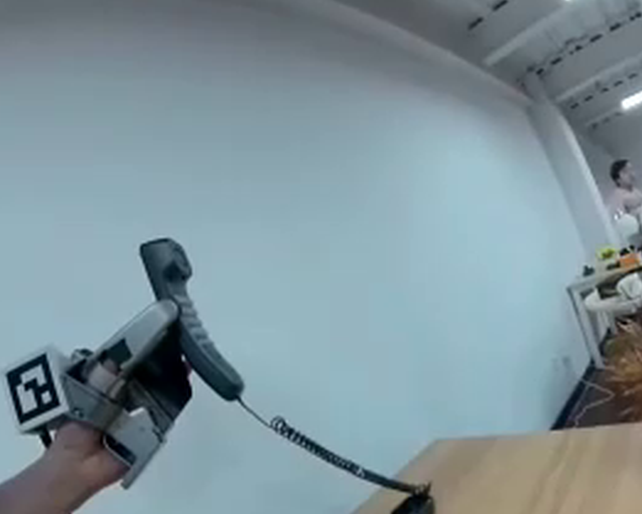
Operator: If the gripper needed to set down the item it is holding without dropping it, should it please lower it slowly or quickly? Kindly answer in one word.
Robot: Slowly
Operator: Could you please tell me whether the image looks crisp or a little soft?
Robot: A little soft and blurry
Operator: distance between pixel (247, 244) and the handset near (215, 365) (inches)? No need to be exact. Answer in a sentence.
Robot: The distance of pixel (247, 244) from the handset near (215, 365) is about 34 in.
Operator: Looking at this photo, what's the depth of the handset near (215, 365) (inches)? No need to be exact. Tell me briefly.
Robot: The handset near (215, 365) is at a depth of 13 in.
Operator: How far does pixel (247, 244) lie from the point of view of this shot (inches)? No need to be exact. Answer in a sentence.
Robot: The distance from the camera to pixel (247, 244) comes out to 47 in.
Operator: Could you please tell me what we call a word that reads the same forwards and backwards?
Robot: A palindrome
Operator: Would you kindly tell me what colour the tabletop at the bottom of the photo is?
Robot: The tabletop is a light wooden brown.
